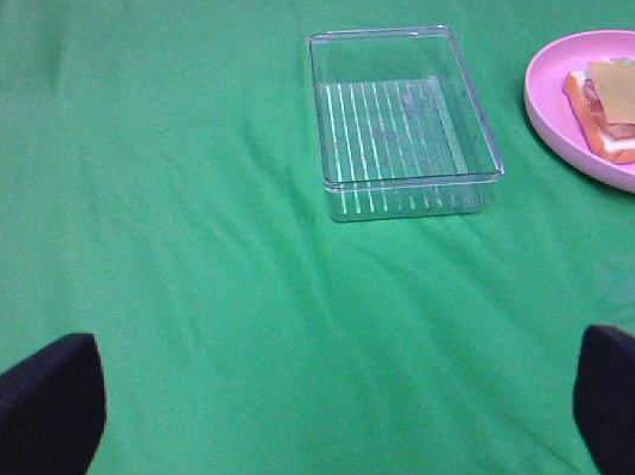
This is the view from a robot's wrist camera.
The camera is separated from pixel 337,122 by 53 cm.
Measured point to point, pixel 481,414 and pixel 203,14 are 49 cm apart.
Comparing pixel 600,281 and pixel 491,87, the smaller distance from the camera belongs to pixel 600,281.
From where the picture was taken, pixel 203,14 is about 64 cm away.
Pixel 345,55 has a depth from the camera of 55 cm.
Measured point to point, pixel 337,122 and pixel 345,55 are 7 cm apart.
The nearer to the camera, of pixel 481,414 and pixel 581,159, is pixel 481,414.
